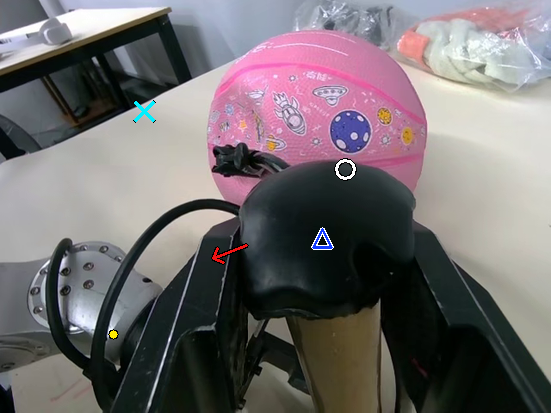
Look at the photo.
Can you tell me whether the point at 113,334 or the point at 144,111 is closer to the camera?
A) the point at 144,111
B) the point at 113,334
B

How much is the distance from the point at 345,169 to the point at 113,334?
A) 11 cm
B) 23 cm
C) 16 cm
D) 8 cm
C

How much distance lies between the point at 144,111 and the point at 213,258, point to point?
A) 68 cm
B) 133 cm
A

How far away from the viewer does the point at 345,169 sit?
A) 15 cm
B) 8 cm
B

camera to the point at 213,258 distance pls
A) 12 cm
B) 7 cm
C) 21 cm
B

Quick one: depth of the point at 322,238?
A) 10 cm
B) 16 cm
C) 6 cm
C

